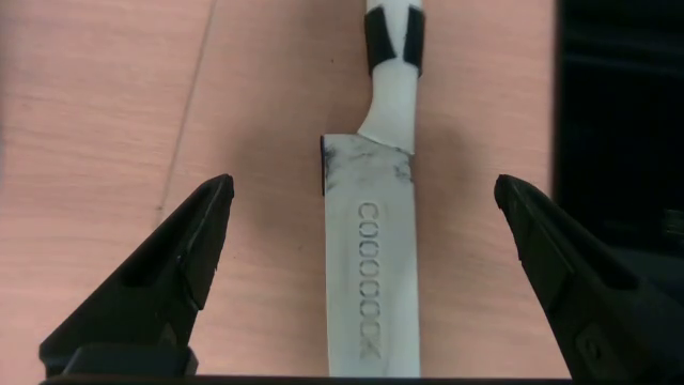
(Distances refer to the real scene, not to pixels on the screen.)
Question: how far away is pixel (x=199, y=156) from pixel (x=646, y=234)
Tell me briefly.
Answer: I'd say 9.6 inches.

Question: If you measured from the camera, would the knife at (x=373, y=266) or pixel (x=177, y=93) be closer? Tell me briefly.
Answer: The knife at (x=373, y=266), I think.

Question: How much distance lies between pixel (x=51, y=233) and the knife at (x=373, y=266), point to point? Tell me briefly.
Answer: Estimated: 6.6 inches.

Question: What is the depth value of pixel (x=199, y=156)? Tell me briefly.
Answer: It's roughly 7.6 inches from the lens.

